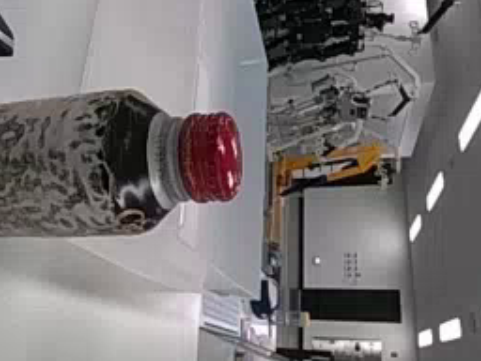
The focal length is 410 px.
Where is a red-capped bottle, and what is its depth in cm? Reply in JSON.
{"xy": [77, 166], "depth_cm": 15.8}
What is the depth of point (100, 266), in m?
0.314
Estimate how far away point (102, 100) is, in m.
0.166
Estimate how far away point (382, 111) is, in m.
4.021
